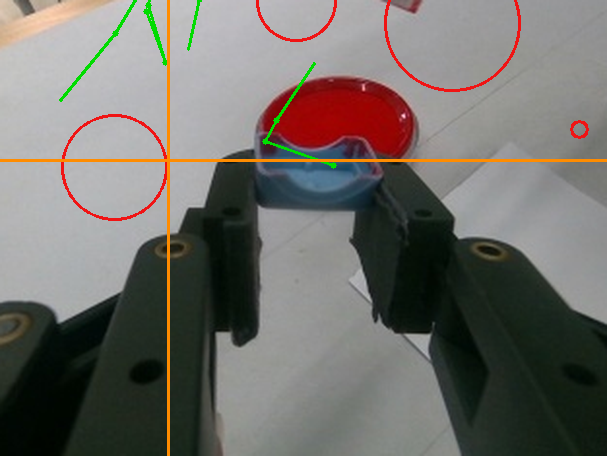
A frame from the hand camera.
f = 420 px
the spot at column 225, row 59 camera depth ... 28 centimetres.
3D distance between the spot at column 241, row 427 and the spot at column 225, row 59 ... 23 centimetres.
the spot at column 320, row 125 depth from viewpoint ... 21 centimetres.
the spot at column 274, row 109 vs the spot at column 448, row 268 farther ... The spot at column 274, row 109.
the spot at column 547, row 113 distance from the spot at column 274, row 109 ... 14 centimetres.
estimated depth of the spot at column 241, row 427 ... 14 centimetres.
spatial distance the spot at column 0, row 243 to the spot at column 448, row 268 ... 21 centimetres.
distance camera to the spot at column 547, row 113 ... 23 centimetres.
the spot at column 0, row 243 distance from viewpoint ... 19 centimetres.
